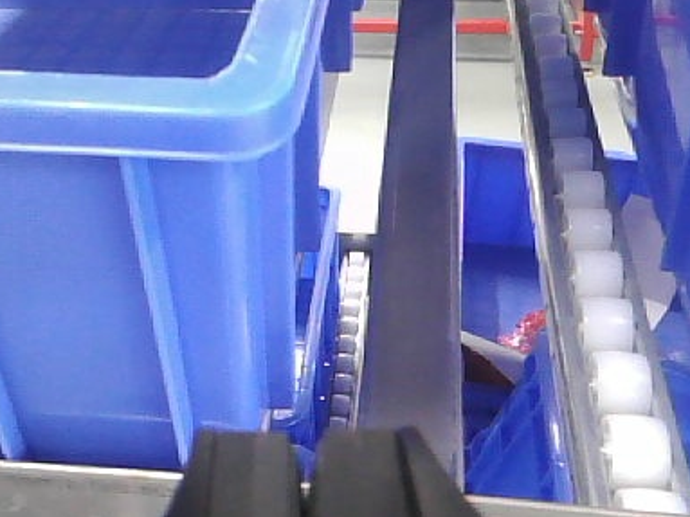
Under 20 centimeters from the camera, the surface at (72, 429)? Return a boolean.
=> false
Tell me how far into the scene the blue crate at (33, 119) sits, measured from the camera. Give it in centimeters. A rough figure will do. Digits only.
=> 24
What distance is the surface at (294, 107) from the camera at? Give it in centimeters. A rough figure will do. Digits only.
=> 24
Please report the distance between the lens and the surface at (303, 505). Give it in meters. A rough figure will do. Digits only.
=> 0.10
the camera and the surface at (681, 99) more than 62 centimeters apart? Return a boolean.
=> false
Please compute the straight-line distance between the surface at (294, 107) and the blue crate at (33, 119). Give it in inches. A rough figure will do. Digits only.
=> 3
